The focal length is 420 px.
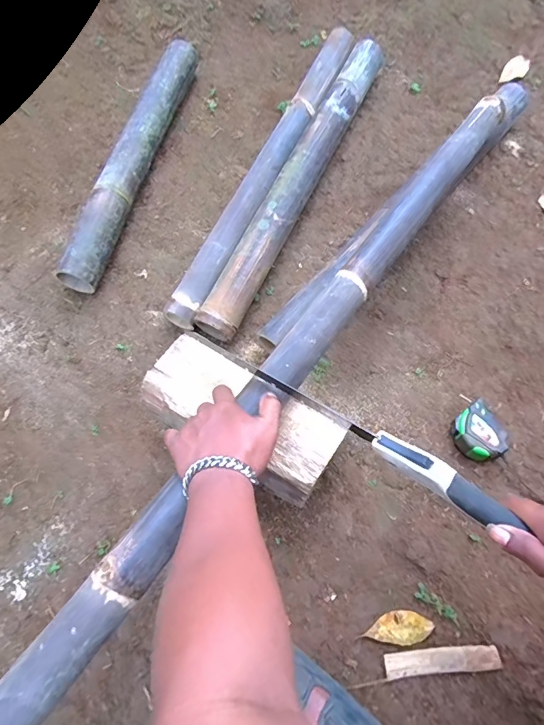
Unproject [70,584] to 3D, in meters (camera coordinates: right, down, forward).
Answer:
(-0.286, 0.314, 0.601)

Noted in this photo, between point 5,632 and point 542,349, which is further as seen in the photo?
point 542,349

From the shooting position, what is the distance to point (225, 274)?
0.702 meters

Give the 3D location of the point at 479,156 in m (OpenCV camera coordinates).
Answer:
(0.387, -0.385, 0.791)

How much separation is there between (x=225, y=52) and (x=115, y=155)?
1.399ft

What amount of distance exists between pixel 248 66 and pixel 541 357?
87.0 cm

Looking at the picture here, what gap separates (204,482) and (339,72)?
2.848 ft

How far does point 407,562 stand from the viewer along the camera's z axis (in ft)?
1.947

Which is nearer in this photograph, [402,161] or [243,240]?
[243,240]

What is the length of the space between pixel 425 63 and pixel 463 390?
737 millimetres

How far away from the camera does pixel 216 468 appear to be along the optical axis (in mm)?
401

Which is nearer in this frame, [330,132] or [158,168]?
[330,132]

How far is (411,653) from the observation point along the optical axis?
552 mm

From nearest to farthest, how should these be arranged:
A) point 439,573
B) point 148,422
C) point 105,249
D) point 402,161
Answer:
point 439,573 < point 148,422 < point 105,249 < point 402,161

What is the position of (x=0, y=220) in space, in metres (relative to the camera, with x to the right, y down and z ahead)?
(-0.544, -0.285, 0.849)

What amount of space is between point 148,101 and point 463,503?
899mm

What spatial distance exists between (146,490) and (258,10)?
43.61 inches

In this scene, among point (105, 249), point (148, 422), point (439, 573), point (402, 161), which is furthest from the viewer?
point (402, 161)

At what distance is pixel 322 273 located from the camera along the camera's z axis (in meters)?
0.688

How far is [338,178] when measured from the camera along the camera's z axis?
0.838 meters

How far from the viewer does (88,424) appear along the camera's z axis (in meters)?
0.693

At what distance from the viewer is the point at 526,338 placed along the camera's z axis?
2.319 feet

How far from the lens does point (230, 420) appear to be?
1.452 feet
